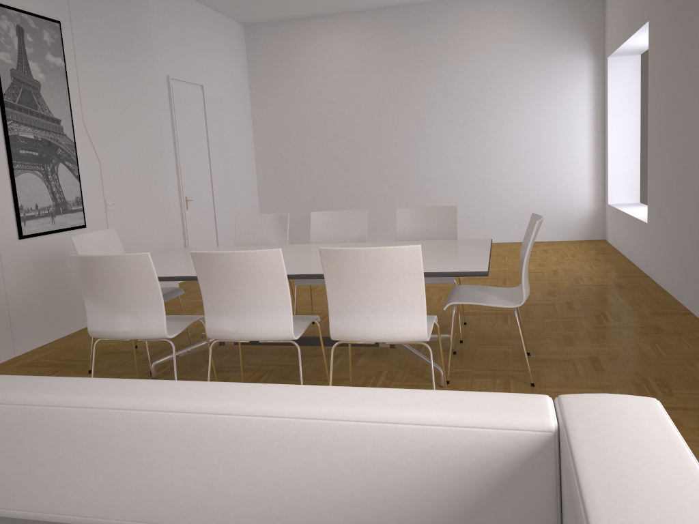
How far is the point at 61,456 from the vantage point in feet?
4.09

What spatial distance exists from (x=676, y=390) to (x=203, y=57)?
6887 millimetres

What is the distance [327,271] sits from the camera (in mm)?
2842

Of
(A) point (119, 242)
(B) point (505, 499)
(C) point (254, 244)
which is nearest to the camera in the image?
(B) point (505, 499)

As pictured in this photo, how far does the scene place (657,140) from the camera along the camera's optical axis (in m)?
5.56

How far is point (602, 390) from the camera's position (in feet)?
10.7

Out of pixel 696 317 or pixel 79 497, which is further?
pixel 696 317

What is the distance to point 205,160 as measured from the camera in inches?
314

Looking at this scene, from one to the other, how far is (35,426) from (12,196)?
3.95 m

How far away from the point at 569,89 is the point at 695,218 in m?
4.35

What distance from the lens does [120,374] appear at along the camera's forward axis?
159 inches

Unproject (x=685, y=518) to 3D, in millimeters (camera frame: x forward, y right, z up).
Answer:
(735, 408, -327)

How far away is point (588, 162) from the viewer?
332 inches

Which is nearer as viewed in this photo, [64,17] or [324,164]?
[64,17]

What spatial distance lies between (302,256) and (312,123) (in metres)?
5.72

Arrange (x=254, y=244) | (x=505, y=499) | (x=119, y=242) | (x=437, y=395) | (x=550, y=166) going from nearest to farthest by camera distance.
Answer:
1. (x=505, y=499)
2. (x=437, y=395)
3. (x=119, y=242)
4. (x=254, y=244)
5. (x=550, y=166)

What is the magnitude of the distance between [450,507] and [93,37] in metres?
5.76

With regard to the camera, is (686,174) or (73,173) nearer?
(686,174)

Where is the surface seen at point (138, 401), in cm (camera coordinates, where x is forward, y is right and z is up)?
(123, -43, -31)

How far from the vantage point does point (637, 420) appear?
100 cm

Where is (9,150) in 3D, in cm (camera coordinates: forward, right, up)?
(461, -259, 75)

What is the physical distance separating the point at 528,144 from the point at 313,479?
8145 mm

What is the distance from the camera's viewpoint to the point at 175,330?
3.30 meters
